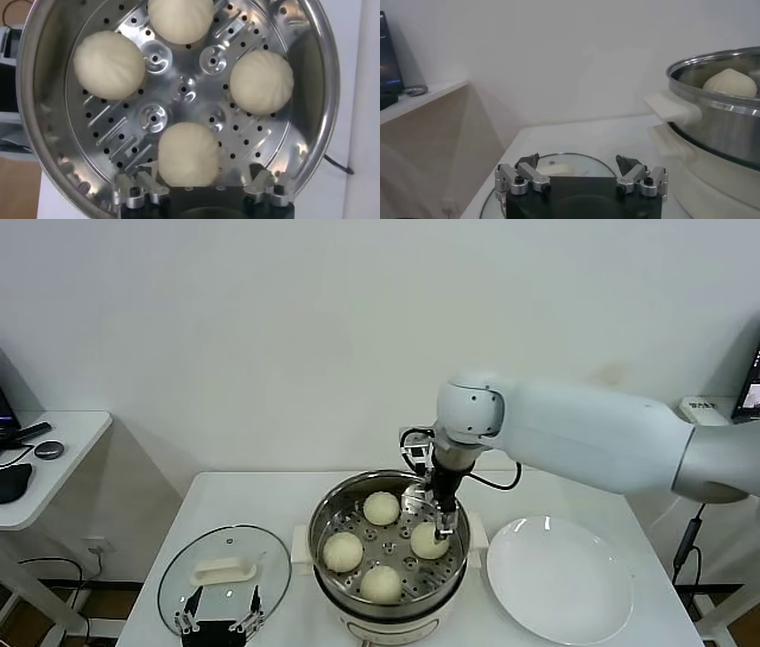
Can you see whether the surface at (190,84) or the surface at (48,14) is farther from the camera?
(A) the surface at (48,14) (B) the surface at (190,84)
B
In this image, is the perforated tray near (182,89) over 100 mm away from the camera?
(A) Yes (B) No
A
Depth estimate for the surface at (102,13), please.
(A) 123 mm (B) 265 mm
B
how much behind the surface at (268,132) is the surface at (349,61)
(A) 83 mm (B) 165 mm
B
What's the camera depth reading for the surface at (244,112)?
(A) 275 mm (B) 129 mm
A
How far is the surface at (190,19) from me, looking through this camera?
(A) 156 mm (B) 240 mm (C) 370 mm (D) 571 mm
B
